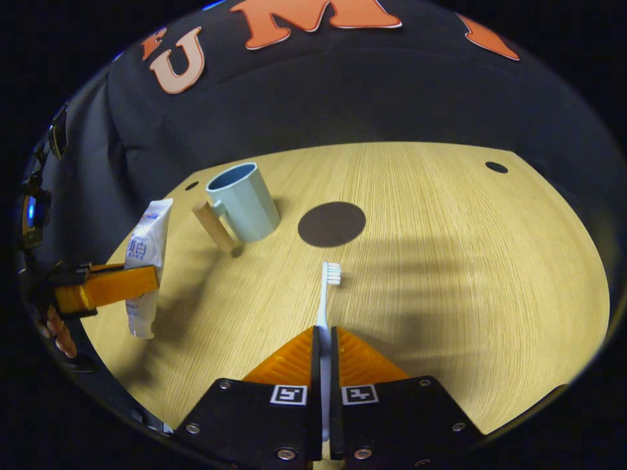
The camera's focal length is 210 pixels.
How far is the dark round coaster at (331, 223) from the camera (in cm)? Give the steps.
True span ≈ 8.7 cm
Edges: (298, 229), (365, 220)
Apparent span = √((365 - 298)² + (229 - 220)²) = 68 px
Distance = focal length × true span / apparent span = 210 × 8.7 / 68 = 26.9 cm
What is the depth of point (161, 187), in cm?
56.2
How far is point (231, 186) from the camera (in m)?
0.212
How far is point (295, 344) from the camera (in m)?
0.114
